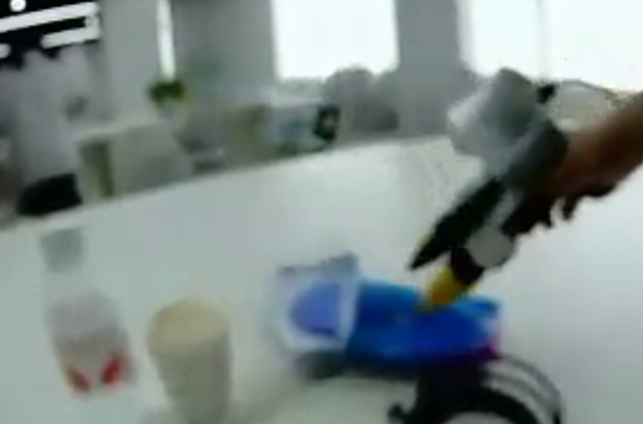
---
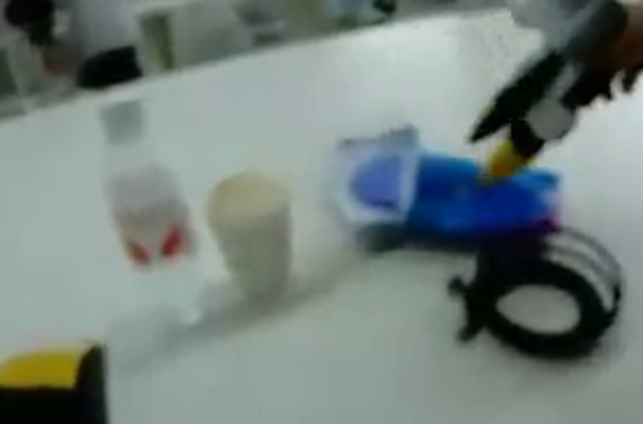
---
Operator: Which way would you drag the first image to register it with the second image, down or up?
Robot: up
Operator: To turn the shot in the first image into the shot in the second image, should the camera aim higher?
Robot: no
